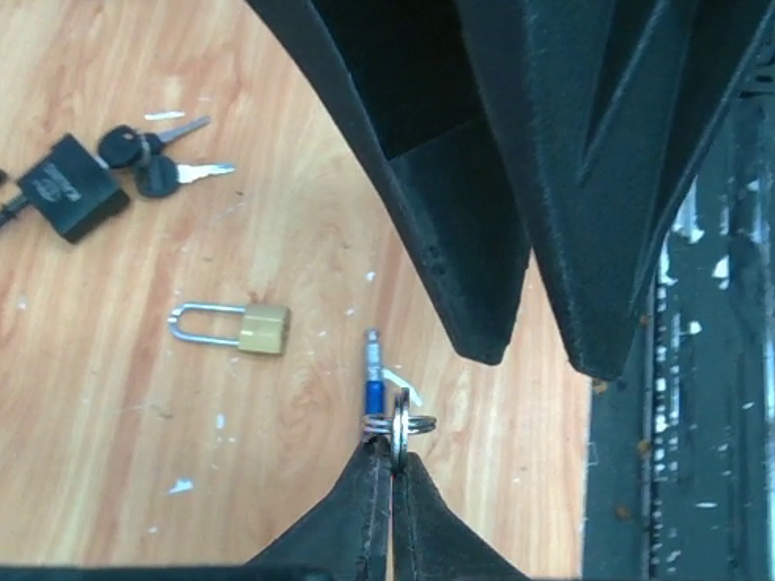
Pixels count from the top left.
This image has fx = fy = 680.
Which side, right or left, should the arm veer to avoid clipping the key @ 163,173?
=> right
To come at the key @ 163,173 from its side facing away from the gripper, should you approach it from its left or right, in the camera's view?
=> left
